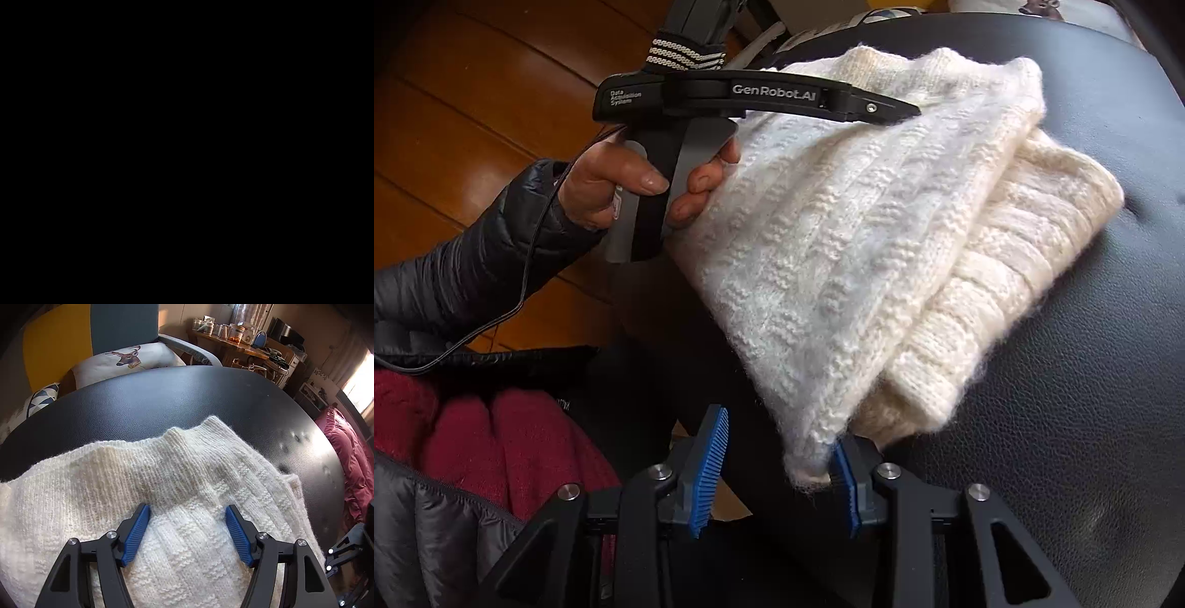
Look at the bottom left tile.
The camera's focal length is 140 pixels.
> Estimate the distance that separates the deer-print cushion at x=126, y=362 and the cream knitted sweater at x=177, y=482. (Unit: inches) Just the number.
23.0
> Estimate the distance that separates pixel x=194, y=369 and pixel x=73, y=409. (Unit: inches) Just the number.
11.5
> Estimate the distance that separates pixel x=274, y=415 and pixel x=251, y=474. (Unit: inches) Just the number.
9.2
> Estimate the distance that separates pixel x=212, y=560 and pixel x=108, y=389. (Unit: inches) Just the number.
11.8
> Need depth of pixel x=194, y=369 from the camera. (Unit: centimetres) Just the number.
30.5
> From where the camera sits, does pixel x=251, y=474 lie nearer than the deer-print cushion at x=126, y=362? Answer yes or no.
Yes
